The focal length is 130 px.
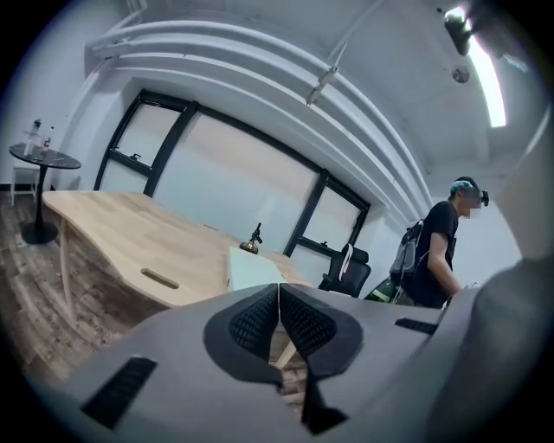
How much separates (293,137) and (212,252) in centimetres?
116.9

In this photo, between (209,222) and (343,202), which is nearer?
(209,222)

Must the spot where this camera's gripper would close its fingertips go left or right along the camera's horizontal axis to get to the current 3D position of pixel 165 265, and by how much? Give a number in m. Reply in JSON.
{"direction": "left", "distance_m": 0.355}

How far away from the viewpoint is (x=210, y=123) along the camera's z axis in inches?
43.39

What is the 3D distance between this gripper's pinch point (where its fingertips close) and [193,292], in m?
0.33

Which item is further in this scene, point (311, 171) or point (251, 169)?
point (311, 171)

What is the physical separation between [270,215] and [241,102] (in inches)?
41.28

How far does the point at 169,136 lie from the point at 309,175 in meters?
1.58

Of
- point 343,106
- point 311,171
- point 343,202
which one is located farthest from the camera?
point 343,202

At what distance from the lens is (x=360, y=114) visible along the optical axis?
0.74 meters

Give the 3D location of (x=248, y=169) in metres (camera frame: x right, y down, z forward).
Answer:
(-0.294, -0.543, 1.274)

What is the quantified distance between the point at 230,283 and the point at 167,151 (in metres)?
1.47

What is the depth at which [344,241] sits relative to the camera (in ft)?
5.57

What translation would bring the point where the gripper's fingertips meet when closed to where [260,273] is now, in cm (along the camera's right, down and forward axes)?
(-7.0, 14.3, 36.0)

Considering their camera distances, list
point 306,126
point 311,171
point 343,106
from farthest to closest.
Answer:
point 311,171
point 306,126
point 343,106

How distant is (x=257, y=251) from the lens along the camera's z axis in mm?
837

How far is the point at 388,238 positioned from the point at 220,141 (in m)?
2.45

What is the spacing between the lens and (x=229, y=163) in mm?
1218

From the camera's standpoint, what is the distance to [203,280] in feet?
1.19

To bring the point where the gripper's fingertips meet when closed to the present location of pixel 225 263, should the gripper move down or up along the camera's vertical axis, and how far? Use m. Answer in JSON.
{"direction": "down", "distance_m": 0.131}

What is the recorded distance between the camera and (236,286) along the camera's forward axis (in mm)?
325

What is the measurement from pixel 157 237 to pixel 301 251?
1375 mm

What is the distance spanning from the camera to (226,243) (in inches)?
29.94

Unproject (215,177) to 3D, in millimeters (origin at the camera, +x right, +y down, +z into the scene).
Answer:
(-624, -442, 1201)

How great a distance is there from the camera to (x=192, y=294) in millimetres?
288

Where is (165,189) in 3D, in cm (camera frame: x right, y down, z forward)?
(-114.4, -33.6, 108.1)

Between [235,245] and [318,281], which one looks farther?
[318,281]
